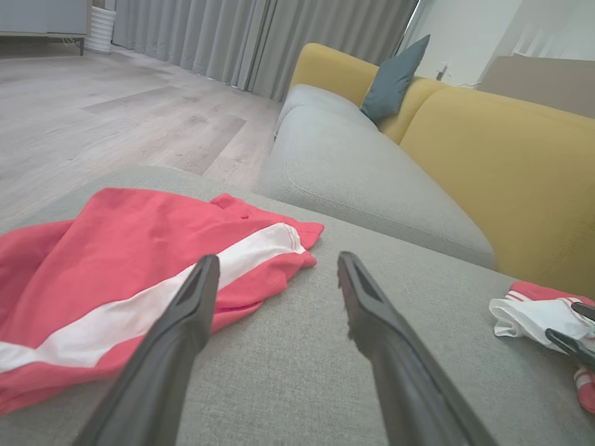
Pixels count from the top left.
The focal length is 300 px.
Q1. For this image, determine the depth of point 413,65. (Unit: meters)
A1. 1.754 m

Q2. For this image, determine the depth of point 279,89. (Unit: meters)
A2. 3.527 m

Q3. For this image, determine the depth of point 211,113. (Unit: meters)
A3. 2.188 m

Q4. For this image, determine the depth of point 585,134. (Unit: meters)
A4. 0.695 m

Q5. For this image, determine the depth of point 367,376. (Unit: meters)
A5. 0.229 m

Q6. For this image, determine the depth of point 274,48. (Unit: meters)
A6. 3.349 m

